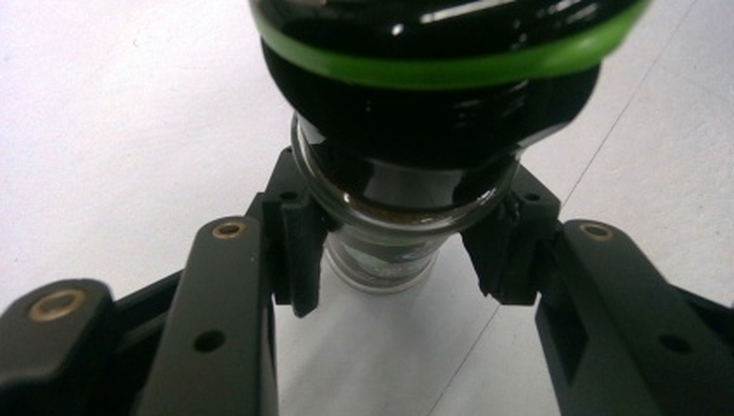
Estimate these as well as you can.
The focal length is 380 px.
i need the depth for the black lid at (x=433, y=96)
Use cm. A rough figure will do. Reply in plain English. 4 cm or so.
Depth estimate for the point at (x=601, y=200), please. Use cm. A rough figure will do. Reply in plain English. Maybe 15 cm.
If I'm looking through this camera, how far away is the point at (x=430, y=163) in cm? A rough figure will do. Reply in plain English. About 4 cm from the camera.
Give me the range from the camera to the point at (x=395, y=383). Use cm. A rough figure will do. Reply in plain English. I'd say 12 cm.
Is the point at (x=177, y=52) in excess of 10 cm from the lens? yes
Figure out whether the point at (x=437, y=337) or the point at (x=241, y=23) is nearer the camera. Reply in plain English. Should be the point at (x=437, y=337).
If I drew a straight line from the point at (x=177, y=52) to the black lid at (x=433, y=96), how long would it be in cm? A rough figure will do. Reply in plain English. About 18 cm apart.
